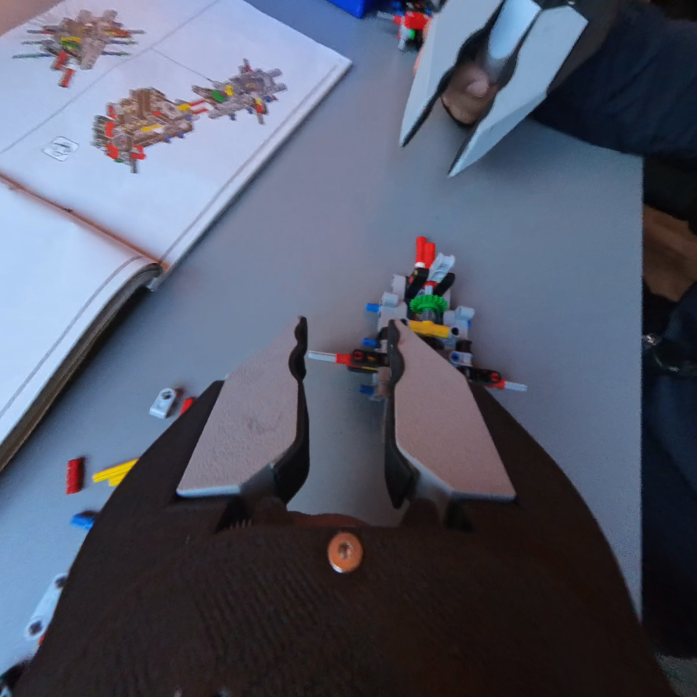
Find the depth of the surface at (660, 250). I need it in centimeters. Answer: about 132.0 centimeters
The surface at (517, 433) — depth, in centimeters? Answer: about 7.6 centimeters
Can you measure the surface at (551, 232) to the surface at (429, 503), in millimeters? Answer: about 280 millimeters
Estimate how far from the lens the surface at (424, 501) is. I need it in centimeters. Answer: about 6.0 centimeters
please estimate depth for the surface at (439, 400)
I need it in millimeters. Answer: about 86 millimeters
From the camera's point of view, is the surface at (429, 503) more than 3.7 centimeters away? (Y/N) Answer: Y
